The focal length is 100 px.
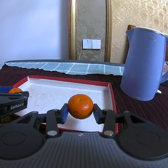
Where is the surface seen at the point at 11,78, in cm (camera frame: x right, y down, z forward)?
(-37.9, -2.9, 40.1)

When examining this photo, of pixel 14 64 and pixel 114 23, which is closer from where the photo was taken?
pixel 14 64

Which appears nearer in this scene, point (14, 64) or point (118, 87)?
point (118, 87)

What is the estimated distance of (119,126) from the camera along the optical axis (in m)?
0.181

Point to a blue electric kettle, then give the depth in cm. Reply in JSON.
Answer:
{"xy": [146, 65], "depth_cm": 24.1}

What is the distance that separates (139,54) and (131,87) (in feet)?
0.365

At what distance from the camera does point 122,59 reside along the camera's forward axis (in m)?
1.024

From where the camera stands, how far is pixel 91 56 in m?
0.909

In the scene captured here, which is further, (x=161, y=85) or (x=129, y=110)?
(x=161, y=85)

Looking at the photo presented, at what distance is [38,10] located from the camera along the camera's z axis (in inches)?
26.89

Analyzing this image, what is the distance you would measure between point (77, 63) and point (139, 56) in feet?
1.270

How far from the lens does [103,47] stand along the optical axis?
88.2 cm

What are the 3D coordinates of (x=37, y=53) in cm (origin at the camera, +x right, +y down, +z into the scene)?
(-48.7, -31.4, 89.8)

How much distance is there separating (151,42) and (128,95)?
0.191 metres

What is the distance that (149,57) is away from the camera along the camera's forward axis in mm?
228

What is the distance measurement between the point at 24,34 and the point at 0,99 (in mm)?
1014

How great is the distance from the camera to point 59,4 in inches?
26.99

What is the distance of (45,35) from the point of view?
82.3 cm
